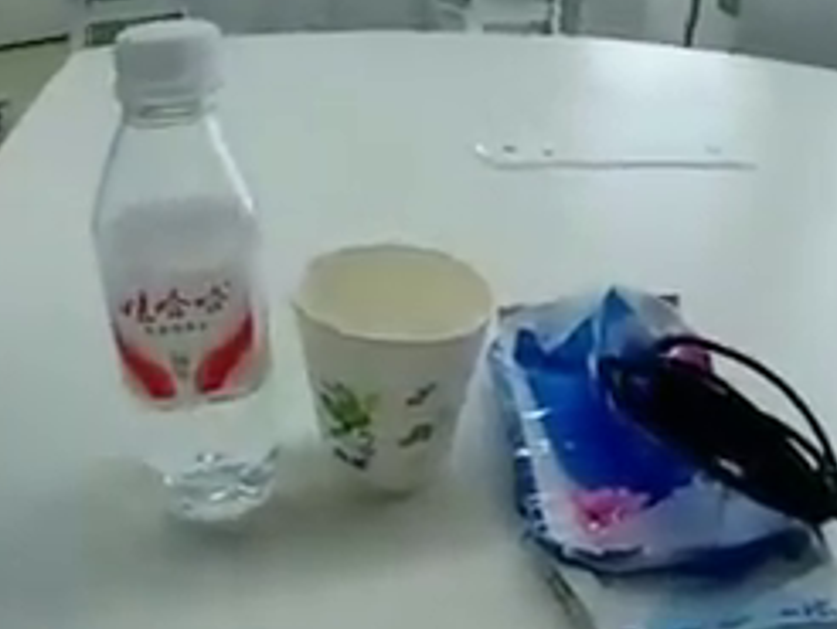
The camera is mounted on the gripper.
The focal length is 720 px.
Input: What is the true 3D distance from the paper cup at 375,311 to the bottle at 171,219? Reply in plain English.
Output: Measured in 3D, the distance from the paper cup at 375,311 to the bottle at 171,219 is 3.9 inches.
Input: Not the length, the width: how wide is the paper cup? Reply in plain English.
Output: A gripper closing on the paper cup needs an opening of about 2.4 inches.
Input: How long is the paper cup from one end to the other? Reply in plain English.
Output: The physical length of the paper cup comes to roughly 3.5 inches.
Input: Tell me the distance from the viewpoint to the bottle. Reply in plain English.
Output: Along the camera's viewing axis, the bottle is 7.4 inches out.
